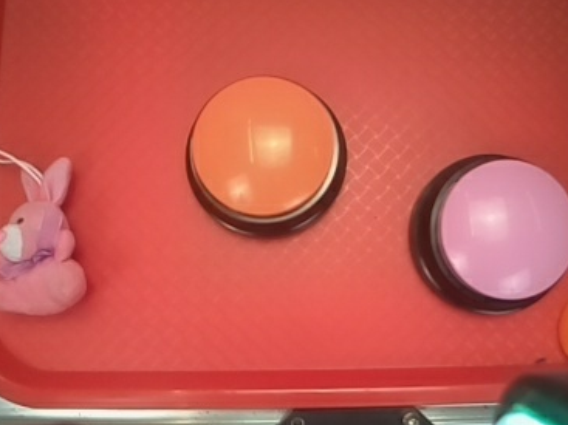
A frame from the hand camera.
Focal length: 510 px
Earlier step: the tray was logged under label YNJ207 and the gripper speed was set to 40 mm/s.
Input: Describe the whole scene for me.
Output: A red tray with a textured surface holds two round push buttons with dark bases and a small plush toy at the left edge. Part of another round object shows at the right edge, and a dark shape with a greenish glow is at the bottom right corner.
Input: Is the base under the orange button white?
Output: No, the base under the orange button is black.
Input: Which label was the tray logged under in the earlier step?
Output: The tray was logged under label YNJ207.
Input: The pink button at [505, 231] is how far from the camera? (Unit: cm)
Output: 24.6 cm.
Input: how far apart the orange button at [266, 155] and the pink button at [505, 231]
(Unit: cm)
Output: 12.4 cm.
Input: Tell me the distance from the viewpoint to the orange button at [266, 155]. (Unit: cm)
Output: 26.0 cm.
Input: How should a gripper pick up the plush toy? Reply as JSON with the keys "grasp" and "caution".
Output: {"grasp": "close gently around the soft body", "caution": "keep the thin cord from snagging on the fingers"}
